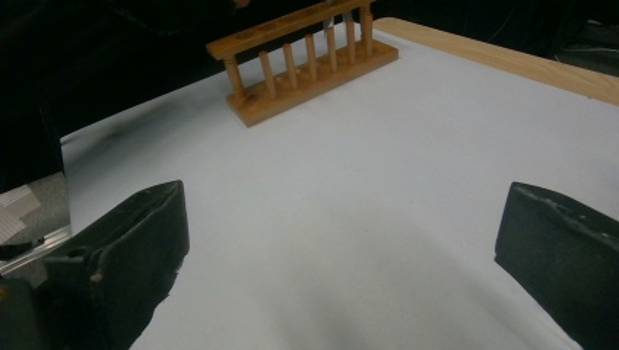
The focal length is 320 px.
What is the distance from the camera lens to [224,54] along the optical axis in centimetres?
35.6

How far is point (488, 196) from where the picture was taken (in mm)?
260

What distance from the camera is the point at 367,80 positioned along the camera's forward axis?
422 mm

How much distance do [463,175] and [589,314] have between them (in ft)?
0.75

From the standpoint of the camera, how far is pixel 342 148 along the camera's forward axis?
33.0cm

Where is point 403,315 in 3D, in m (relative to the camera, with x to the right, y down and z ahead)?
(0.061, 0.091, 0.203)

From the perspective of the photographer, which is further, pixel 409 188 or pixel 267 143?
pixel 267 143

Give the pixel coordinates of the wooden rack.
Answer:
[307, 60]

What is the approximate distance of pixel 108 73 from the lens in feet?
1.55

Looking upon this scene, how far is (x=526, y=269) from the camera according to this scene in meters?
0.08

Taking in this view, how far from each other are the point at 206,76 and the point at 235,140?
237 mm

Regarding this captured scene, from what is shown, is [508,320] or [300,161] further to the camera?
[300,161]

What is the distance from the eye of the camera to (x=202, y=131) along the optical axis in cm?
39.2

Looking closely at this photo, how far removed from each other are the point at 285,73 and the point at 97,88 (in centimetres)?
28.6

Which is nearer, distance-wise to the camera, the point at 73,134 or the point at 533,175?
the point at 533,175

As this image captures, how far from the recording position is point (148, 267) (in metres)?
0.07

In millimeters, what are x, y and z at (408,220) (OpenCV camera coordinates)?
(79, 37, 255)

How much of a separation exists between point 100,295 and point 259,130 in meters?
0.33
